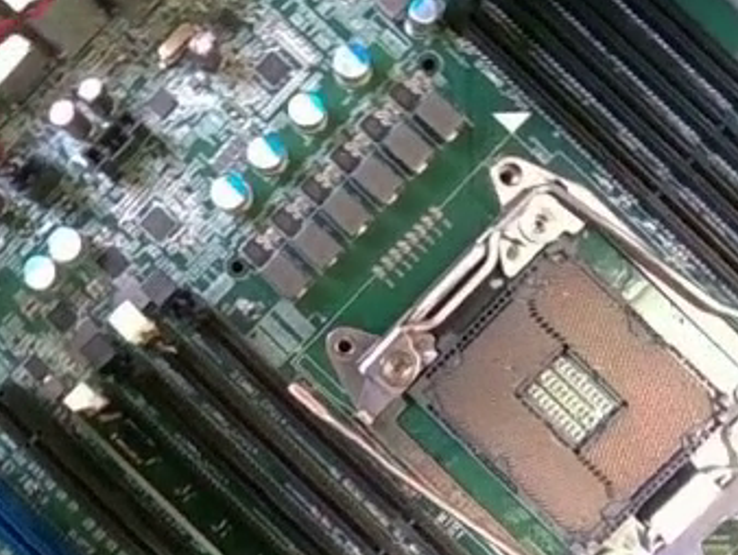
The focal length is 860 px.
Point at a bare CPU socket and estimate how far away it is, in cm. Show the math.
Location: (573, 392)
Edge pixels: (481, 312), (659, 483)
Apparent size = √((659 - 481)² + (483 - 312)²) = 247 px
Real size ≈ 5.8 cm
Distance = focal length × real size / apparent size = 860 × 5.8 / 247 = 20.2 cm
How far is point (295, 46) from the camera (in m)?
0.205
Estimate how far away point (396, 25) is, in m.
0.203
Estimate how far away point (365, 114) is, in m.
0.205
